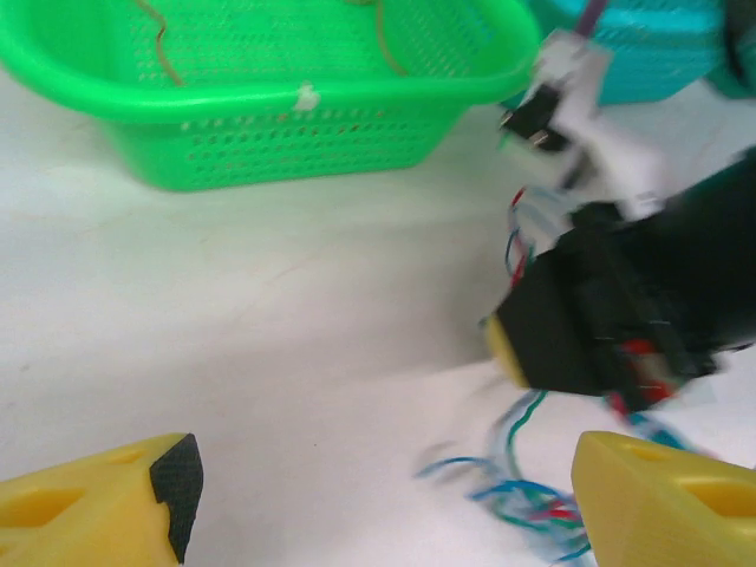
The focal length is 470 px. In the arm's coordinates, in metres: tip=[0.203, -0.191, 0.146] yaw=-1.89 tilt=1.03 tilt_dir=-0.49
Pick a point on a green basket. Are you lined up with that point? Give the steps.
Green basket: pixel (292, 93)
Spot straight below the gripper: (305, 518)
Error right in the picture ≈ -0.029 m
Error up in the picture ≈ 0.146 m
Picture right, in the arm's axes = (cos(yaw), sin(yaw)) = (cos(-1.89), sin(-1.89)) = (-0.314, -0.949)
Picture up, in the arm's axes = (-sin(yaw), cos(yaw)) = (0.949, -0.314)
Move = error right × picture right + error up × picture up = -0.029 × (-0.314, -0.949) + 0.146 × (0.949, -0.314) = (0.148, -0.018) m
Target = tip + move = (0.203, -0.191) + (0.148, -0.018) = (0.351, -0.209) m
Distance to move = √(0.148² + (-0.018)²) = 0.149 m
Lined up (within 0.02 m)? 0.149 ≥ 0.02, so no
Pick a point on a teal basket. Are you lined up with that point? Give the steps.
Teal basket: pixel (665, 41)
Spot straight below the gripper: (305, 518)
Error right in the picture ≈ 0.211 m
Error up in the picture ≈ 0.288 m
Picture right, in the arm's axes = (cos(yaw), sin(yaw)) = (cos(-1.89), sin(-1.89)) = (-0.314, -0.949)
Picture up, in the arm's axes = (-sin(yaw), cos(yaw)) = (0.949, -0.314)
Move = error right × picture right + error up × picture up = 0.211 × (-0.314, -0.949) + 0.288 × (0.949, -0.314) = (0.207, -0.291) m
Target = tip + move = (0.203, -0.191) + (0.207, -0.291) = (0.410, -0.482) m
Distance to move = √(0.207² + (-0.291)²) = 0.357 m
Lined up (within 0.02 m)? 0.357 ≥ 0.02, so no
